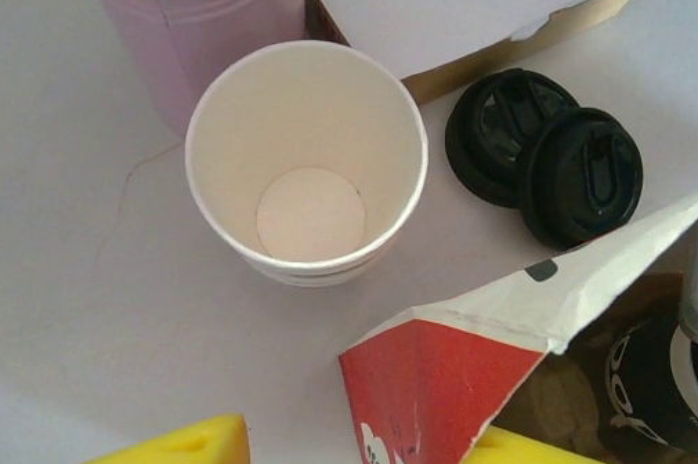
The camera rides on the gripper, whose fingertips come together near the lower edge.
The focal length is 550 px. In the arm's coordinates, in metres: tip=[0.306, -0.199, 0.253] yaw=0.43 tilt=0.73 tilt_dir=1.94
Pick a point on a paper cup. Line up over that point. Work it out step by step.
Paper cup: at (306, 142)
Going straight down, the gripper lands at: (311, 408)
Offset right in the image ≈ -0.003 m
Offset up in the image ≈ 0.129 m
Image right, in the arm's axes = (cos(yaw), sin(yaw)) = (cos(0.43), sin(0.43)) = (0.909, 0.417)
Image up, in the arm's axes = (-sin(yaw), cos(yaw)) = (-0.417, 0.909)
Move = offset right × image right + offset up × image up = -0.003 × (0.909, 0.417) + 0.129 × (-0.417, 0.909) = (-0.057, 0.116) m
Target = tip + move = (0.306, -0.199) + (-0.057, 0.116) = (0.249, -0.083) m
Distance to move = √((-0.057)² + 0.116²) = 0.129 m
Lined up before moving (within 0.02 m)? 0.129 ≥ 0.02, so no
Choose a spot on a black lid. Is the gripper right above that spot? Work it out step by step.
Black lid: at (579, 167)
Going straight down, the gripper lands at: (311, 408)
Offset right in the image ≈ 0.155 m
Offset up in the image ≈ 0.131 m
Image right, in the arm's axes = (cos(yaw), sin(yaw)) = (cos(0.43), sin(0.43)) = (0.909, 0.417)
Image up, in the arm's axes = (-sin(yaw), cos(yaw)) = (-0.417, 0.909)
Move = offset right × image right + offset up × image up = 0.155 × (0.909, 0.417) + 0.131 × (-0.417, 0.909) = (0.086, 0.184) m
Target = tip + move = (0.306, -0.199) + (0.086, 0.184) = (0.392, -0.015) m
Distance to move = √(0.086² + 0.184²) = 0.203 m
Lined up (within 0.02 m)? 0.203 ≥ 0.02, so no
